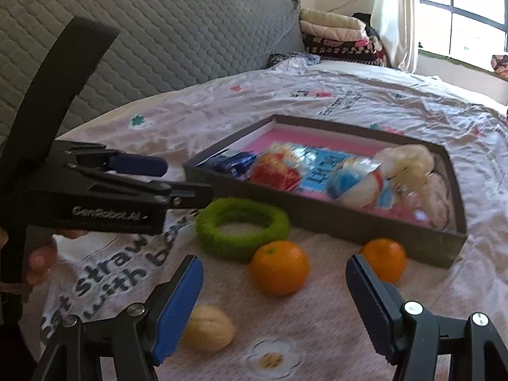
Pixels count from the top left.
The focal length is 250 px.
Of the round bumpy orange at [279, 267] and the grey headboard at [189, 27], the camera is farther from the grey headboard.
